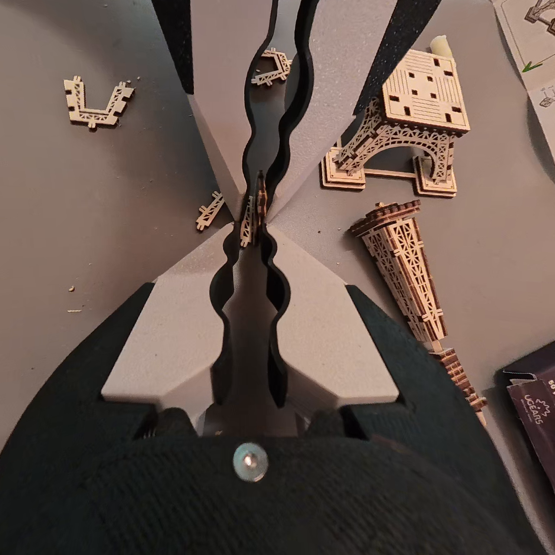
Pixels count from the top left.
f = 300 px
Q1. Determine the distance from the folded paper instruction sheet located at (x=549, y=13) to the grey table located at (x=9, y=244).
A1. 36.5 centimetres

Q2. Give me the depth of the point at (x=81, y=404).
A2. 6.0 centimetres

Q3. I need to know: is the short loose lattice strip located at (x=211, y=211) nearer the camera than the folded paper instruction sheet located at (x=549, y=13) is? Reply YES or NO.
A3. YES

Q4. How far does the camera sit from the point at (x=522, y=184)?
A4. 20.6 centimetres

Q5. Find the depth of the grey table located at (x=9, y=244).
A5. 12.4 centimetres

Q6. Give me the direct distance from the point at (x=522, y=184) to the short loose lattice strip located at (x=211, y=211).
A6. 20.2 centimetres

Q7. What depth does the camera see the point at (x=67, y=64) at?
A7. 14.5 centimetres

